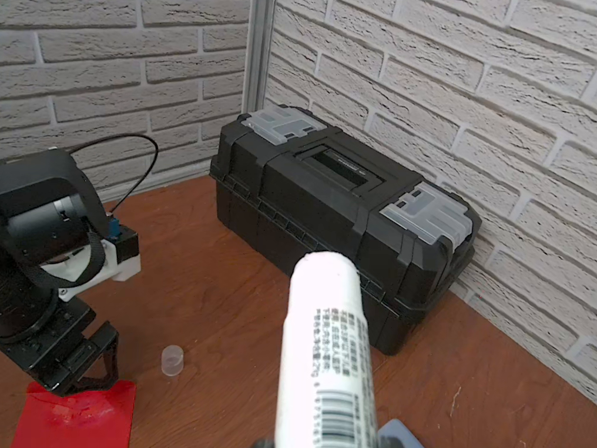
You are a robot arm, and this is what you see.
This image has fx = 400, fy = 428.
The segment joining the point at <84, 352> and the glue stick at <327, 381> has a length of 39 centimeters.
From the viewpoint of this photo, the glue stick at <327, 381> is 8 centimeters away.
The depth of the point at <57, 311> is 38 centimeters.
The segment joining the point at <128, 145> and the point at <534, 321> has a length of 81 centimeters.
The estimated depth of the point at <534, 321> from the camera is 61 centimeters.
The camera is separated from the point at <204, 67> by 86 centimeters.
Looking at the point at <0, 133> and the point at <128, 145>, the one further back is the point at <128, 145>.
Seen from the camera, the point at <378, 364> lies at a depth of 56 centimeters.
